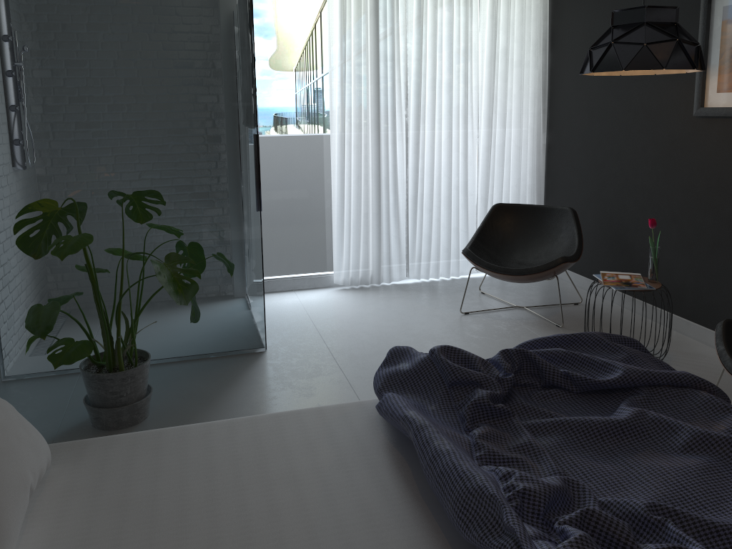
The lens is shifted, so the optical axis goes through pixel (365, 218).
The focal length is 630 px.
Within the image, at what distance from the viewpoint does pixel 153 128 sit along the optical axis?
3.36 m

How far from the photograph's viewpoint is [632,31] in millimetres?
3126

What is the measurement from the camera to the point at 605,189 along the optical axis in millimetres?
4570

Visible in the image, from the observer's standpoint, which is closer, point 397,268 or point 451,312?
point 451,312

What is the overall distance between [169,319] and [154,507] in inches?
81.6

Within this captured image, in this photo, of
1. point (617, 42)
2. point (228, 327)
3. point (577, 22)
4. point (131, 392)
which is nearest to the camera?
point (131, 392)

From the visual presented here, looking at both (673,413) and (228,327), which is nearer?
(673,413)

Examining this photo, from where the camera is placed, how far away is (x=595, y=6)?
14.9ft

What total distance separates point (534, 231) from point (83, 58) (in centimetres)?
317

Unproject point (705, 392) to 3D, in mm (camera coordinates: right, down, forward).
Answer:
(967, 498, 1801)

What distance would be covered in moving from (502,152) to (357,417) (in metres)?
3.55

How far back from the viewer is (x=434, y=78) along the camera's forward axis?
489 centimetres

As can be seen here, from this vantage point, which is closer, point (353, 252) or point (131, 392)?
point (131, 392)

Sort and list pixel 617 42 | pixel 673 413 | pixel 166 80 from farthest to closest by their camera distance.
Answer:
1. pixel 166 80
2. pixel 617 42
3. pixel 673 413

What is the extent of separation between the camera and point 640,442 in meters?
1.65

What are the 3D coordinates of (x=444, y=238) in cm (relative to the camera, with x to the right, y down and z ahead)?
(64, 17, 519)

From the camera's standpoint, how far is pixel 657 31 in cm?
308

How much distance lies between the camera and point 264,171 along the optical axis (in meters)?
4.81

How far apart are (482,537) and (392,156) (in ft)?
12.7

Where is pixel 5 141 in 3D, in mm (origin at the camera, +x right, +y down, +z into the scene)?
(-1819, -385, 3185)

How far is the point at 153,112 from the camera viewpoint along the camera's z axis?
11.0ft

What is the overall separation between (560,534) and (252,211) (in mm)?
2681

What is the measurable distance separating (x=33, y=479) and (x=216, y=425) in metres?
0.57
